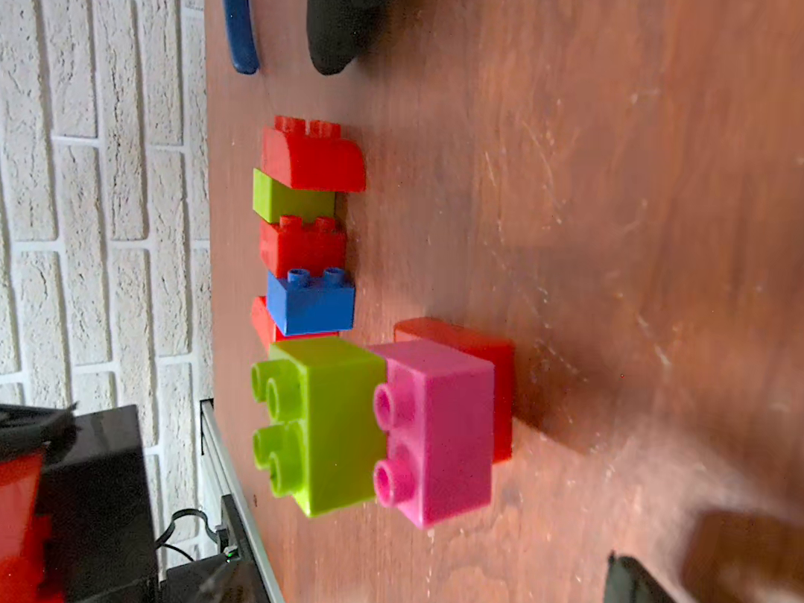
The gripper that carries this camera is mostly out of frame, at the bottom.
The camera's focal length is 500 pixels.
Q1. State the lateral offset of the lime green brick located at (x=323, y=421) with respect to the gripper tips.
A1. Left 25 millimetres.

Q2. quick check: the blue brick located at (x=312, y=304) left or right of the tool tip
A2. Left.

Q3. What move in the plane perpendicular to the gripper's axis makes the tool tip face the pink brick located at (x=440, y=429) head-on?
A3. Right 1 millimetre; up 19 millimetres.

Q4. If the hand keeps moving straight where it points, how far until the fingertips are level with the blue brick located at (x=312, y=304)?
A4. 128 millimetres.

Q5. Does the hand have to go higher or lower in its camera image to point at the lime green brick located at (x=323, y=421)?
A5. Up.

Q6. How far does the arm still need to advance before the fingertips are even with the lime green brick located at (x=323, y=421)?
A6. 24 millimetres.

